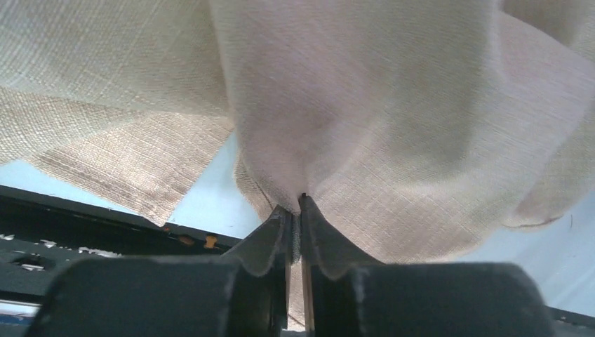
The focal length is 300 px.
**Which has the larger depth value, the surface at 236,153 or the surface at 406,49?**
Of the surface at 236,153 and the surface at 406,49, the camera is farther from the surface at 236,153.

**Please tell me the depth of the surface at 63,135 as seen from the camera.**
Looking through the camera, the surface at 63,135 is about 4.7 inches away.

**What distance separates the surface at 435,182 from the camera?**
The z-distance from the camera to the surface at 435,182 is 5.6 inches.

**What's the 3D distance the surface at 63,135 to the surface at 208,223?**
A straight line from the surface at 63,135 to the surface at 208,223 would be 3.0 inches long.

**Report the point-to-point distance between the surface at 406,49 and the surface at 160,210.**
Between the surface at 406,49 and the surface at 160,210, the distance is 5.4 inches.

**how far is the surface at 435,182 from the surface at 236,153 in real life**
The real-world distance between the surface at 236,153 and the surface at 435,182 is approximately 3.8 inches.

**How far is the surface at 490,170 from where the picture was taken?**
Looking through the camera, the surface at 490,170 is about 5.3 inches away.

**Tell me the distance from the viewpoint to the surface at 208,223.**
The surface at 208,223 is at a depth of 6.5 inches.

